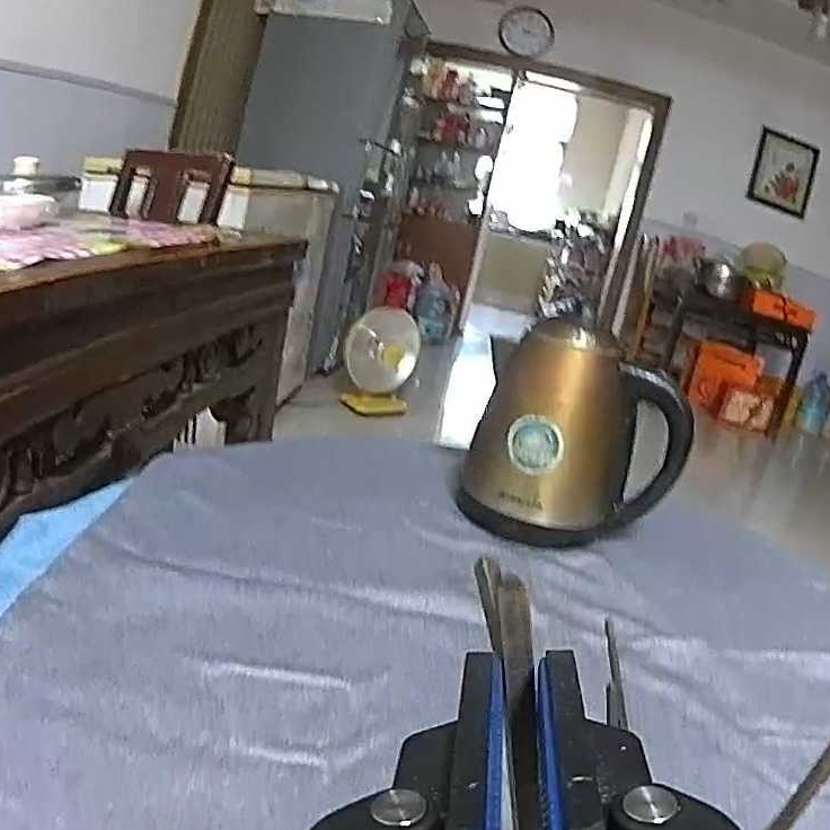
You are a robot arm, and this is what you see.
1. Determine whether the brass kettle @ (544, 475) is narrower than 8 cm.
No
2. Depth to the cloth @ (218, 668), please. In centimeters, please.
39.8 cm
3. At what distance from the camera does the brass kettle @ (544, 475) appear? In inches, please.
25.3 in
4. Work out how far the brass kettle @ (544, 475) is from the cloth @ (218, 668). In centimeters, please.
34.9 cm
